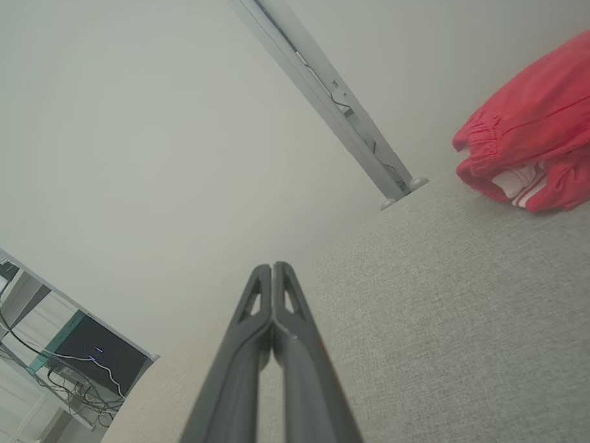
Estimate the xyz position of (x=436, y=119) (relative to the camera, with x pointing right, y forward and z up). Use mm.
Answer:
(266, 637, 193)

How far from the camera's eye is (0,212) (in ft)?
2.779

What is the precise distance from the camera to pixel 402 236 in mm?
341

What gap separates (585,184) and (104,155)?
0.838m

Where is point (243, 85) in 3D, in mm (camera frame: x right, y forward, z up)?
(-103, 637, 267)

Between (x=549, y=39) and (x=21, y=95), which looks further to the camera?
(x=21, y=95)

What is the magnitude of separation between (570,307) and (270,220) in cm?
63.1

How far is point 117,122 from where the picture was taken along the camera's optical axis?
2.277 ft

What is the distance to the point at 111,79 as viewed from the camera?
652 mm

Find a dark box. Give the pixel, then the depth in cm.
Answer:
(97, 358), 144.0 cm

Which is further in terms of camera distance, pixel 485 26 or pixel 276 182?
pixel 276 182

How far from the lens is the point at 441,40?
22.67 inches

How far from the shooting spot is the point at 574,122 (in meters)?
0.211

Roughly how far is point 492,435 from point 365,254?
0.722ft

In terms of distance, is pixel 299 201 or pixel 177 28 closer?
pixel 177 28

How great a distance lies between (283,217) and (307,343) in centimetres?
69.0

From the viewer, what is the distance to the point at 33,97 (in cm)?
68.5

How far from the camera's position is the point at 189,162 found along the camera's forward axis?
2.365 feet

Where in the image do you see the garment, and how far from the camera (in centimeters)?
(578, 109), 21.1 centimeters
